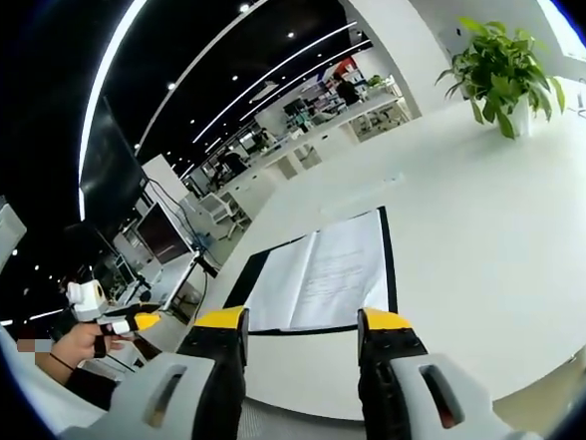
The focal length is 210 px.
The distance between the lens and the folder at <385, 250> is 38 cm.
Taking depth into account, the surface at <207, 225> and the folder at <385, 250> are 376 cm apart.
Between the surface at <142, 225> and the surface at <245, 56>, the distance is 401 cm.
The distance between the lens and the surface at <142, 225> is 75 cm.
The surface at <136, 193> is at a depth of 50 cm.
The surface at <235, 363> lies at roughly 6 cm from the camera.
